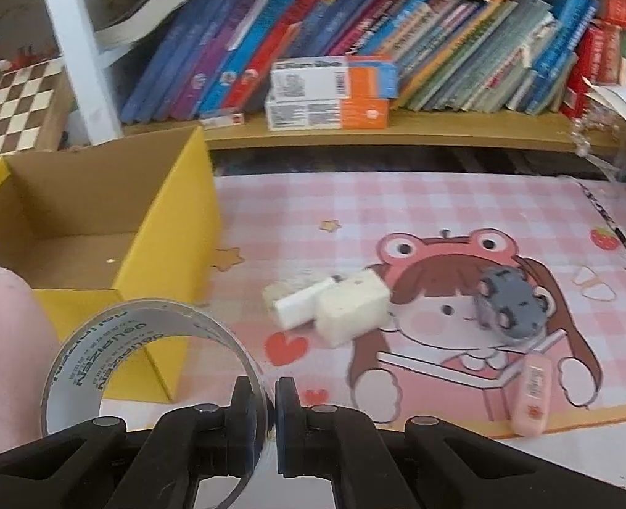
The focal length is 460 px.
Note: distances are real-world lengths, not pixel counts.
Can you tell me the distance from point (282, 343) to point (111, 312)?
0.23 metres

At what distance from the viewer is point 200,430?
3.65 inches

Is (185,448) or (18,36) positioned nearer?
(185,448)

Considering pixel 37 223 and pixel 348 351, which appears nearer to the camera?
pixel 348 351

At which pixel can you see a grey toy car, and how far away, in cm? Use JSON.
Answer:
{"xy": [510, 303], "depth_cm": 31.5}

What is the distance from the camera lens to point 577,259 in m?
0.41

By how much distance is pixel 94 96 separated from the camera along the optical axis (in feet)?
1.60

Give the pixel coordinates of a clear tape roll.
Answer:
(126,354)

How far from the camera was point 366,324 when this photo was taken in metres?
0.35

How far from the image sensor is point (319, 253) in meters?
0.43

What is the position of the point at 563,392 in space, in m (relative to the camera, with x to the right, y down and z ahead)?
(0.192, 0.100, 0.300)

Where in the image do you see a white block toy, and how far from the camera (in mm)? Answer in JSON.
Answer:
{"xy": [338, 303], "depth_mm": 330}

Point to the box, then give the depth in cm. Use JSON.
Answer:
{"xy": [177, 211], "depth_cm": 33.6}

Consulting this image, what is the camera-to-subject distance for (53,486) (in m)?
0.06

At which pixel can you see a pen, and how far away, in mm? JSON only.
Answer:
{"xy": [622, 237], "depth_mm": 424}

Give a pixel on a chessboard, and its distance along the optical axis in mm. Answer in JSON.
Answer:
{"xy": [16, 115], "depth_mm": 499}

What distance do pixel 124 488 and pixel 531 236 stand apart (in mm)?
460

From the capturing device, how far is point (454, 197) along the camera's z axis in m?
0.49

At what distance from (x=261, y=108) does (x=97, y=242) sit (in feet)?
0.93

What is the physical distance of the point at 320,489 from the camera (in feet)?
0.85

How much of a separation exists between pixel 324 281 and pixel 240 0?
0.38 m

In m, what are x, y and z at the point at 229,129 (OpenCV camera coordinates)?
(-0.104, -0.160, 0.565)

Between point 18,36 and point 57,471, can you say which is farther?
point 18,36
